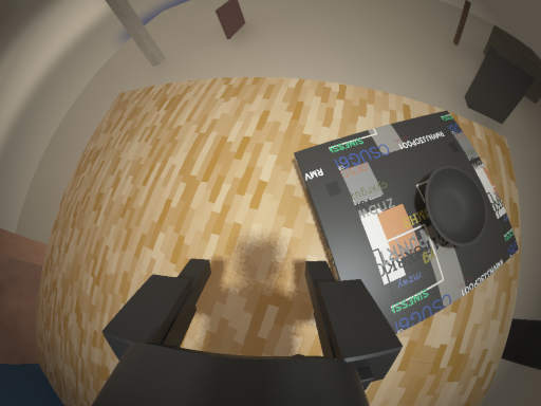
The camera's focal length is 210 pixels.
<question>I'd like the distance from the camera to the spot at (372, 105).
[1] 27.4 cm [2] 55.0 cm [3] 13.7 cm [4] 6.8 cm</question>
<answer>1</answer>
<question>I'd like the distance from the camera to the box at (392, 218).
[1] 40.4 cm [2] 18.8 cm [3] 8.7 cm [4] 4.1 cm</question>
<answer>2</answer>
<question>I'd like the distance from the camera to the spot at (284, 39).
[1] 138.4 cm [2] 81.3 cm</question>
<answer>1</answer>
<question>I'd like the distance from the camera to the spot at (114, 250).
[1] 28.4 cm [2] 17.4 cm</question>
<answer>1</answer>
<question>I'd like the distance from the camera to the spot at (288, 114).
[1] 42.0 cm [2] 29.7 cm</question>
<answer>2</answer>
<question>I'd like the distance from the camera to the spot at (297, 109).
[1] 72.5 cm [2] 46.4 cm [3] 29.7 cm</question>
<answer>3</answer>
